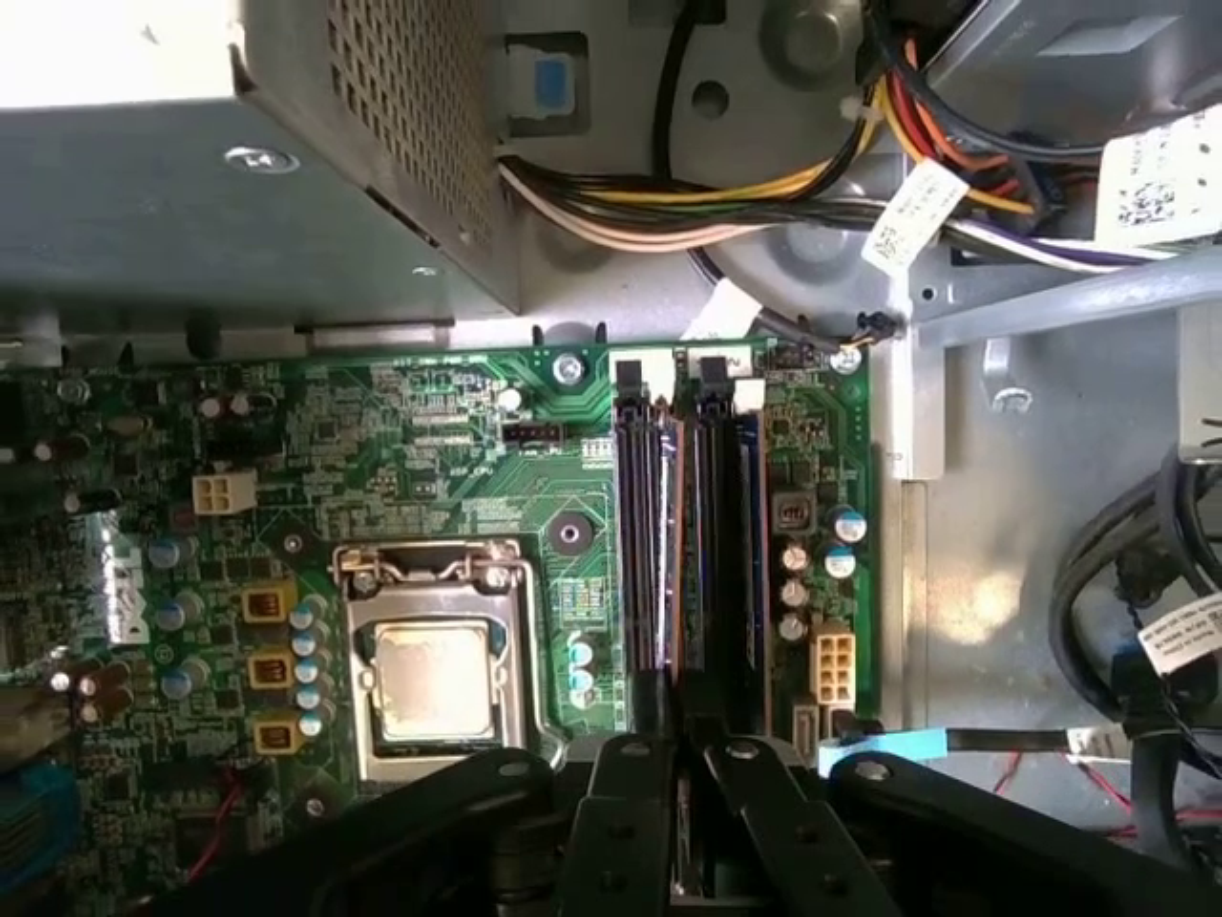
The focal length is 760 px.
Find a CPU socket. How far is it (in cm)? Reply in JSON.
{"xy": [443, 648], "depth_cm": 20.1}
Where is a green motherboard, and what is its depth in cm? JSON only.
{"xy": [281, 558], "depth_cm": 20.4}
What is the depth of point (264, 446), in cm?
20.0
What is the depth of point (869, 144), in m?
0.189
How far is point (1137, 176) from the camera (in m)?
0.097
